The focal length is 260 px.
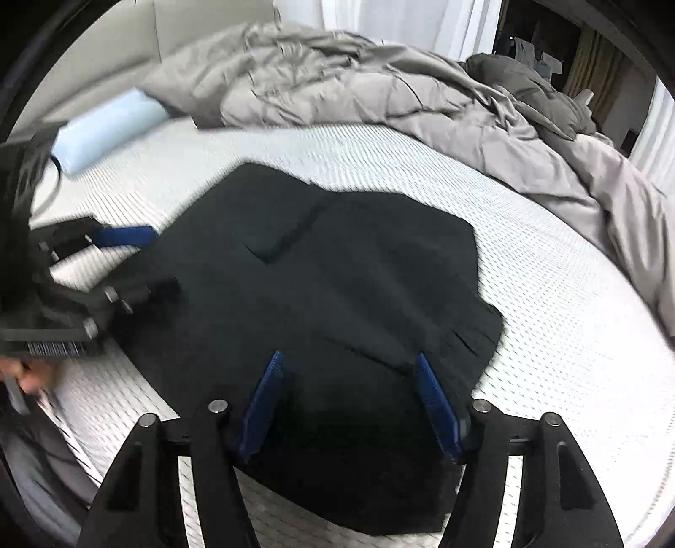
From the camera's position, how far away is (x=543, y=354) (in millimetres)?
182

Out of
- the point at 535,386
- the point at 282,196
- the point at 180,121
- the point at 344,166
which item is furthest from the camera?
the point at 180,121

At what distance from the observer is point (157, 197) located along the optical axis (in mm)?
293

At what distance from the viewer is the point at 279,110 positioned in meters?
0.481

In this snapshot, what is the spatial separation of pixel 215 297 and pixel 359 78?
2.007 feet

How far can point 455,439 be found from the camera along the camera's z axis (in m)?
0.059

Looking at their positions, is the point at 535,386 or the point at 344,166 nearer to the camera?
the point at 535,386

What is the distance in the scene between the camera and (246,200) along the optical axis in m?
0.237

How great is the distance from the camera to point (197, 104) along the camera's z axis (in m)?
0.530

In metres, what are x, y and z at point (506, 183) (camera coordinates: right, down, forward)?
(0.314, -0.201, 0.400)

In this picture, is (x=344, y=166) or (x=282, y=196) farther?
(x=344, y=166)

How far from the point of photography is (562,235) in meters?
0.320

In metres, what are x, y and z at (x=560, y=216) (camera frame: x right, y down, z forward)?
(0.427, -0.139, 0.364)

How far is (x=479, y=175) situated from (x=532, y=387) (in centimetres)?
39.3

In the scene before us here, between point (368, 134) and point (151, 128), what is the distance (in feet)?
2.387

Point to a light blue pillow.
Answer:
(109, 127)

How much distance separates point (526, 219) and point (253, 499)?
0.471 meters

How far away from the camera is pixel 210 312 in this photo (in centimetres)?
15.8
